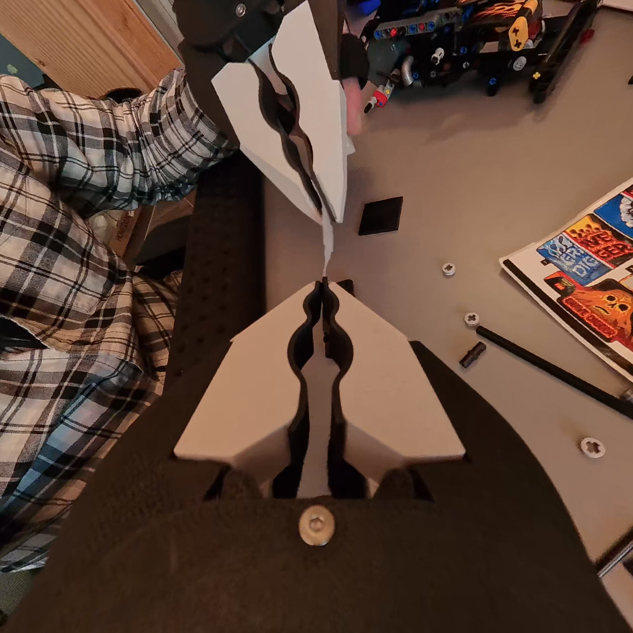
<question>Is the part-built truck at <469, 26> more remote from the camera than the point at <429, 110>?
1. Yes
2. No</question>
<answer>2</answer>
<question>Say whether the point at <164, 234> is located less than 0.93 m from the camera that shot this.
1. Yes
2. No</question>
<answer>1</answer>
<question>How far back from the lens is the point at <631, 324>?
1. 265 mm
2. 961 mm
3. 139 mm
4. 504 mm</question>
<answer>3</answer>
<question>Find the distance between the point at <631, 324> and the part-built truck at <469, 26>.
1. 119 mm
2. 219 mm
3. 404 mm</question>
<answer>2</answer>
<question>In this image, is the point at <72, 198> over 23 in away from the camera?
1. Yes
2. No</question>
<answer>2</answer>
